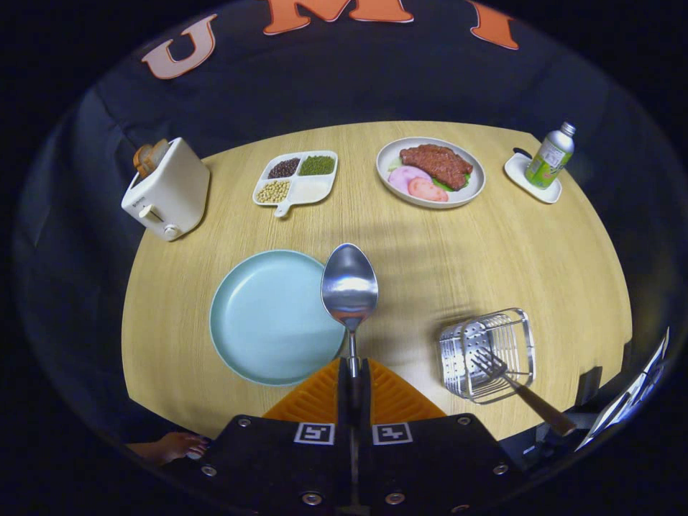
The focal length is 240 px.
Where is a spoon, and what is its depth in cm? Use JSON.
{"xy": [347, 283], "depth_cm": 15.6}
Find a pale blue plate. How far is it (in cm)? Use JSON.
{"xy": [274, 329], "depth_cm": 29.9}
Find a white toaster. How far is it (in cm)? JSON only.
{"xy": [165, 196], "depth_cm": 29.6}
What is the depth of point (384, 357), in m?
0.277
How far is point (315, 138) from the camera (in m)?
0.511
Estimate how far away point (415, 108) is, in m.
0.510
